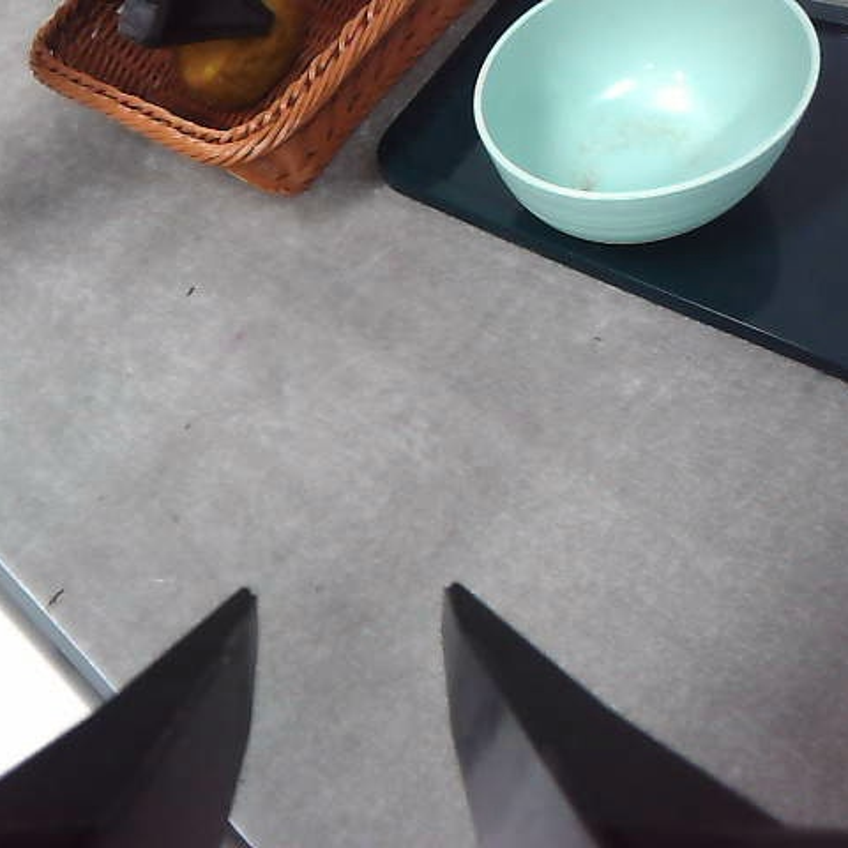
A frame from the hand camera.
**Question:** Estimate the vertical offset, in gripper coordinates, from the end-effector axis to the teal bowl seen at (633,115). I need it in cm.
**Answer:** up: 7 cm

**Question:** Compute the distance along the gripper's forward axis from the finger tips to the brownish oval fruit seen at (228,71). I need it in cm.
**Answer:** 34 cm

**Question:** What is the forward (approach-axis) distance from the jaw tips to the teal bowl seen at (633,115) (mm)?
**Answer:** 272 mm

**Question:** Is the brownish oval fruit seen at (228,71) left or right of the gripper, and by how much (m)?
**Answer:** left: 0.06 m

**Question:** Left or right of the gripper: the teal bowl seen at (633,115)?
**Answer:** right

